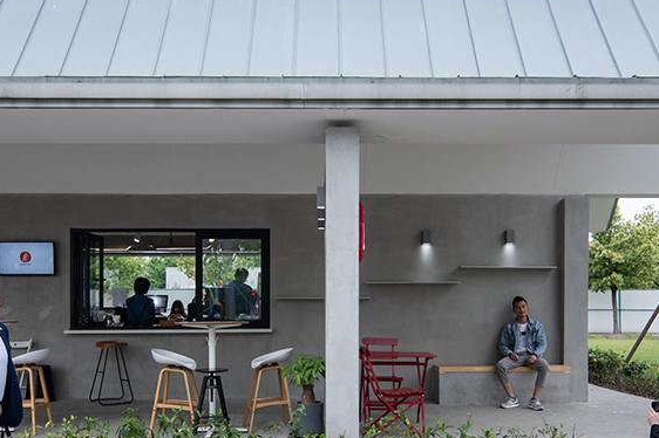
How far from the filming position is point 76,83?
6195 millimetres

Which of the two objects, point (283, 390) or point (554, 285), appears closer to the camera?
point (283, 390)

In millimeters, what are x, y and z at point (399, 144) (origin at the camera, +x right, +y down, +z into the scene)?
(810, -879, 10041)

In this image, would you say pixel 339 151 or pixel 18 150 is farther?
pixel 18 150

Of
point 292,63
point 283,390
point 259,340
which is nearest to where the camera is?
point 292,63

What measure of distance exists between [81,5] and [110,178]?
2.95 metres

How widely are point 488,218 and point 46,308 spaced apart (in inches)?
222

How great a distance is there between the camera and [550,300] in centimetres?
1094

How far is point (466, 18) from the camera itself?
304 inches

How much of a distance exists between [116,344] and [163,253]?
1.32 m

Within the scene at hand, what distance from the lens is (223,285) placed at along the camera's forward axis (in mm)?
10666

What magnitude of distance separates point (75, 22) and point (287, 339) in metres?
4.86

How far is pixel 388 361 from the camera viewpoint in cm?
1000

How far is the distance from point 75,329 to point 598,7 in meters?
7.01

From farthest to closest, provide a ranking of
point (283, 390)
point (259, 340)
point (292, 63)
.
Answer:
point (259, 340) → point (283, 390) → point (292, 63)

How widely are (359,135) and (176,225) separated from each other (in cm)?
409

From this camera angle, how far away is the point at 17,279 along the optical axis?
10495mm

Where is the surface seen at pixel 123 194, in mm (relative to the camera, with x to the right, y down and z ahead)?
(-2578, -301, 10508)

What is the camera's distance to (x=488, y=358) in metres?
10.9

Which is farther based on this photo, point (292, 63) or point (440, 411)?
point (440, 411)

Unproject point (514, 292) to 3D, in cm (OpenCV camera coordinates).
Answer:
(229, 91, 1091)

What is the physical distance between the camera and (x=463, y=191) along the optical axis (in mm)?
10703

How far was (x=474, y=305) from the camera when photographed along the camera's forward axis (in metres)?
10.9
